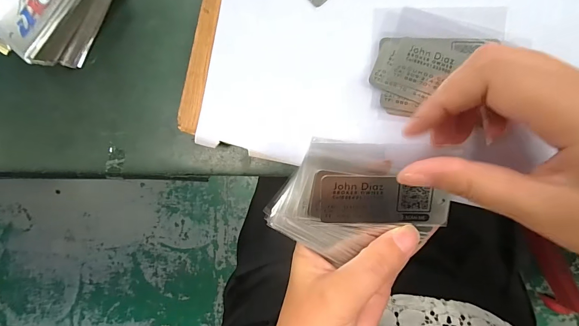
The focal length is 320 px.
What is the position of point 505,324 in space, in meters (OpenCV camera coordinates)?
(0.204, 0.153, 0.299)

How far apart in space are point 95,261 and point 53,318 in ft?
0.834

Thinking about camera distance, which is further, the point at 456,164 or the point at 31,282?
the point at 31,282

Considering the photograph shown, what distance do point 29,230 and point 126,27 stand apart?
119.4 cm

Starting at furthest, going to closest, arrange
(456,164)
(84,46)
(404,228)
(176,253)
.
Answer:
1. (176,253)
2. (84,46)
3. (404,228)
4. (456,164)

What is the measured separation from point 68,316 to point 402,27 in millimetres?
1319

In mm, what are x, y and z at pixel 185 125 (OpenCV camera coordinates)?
(-68, -24, 206)

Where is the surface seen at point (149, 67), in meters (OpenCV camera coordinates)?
(-0.097, -0.066, 0.219)

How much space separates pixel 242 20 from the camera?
20.0cm

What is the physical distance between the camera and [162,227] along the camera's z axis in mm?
1002

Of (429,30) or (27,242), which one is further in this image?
(27,242)

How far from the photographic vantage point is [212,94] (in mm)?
204

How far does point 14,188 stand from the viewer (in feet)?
3.405

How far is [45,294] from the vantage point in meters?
1.070

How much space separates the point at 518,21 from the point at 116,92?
26.3 cm

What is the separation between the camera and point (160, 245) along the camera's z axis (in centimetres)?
101.1

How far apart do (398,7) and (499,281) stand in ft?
0.995

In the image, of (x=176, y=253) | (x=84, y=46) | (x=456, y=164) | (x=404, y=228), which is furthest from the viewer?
(x=176, y=253)

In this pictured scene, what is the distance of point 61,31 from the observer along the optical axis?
0.204m

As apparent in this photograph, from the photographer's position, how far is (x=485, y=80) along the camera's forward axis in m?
0.131

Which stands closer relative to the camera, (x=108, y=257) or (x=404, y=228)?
(x=404, y=228)

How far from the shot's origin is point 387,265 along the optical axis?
16.3 cm

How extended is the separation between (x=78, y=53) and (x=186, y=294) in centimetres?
94.6
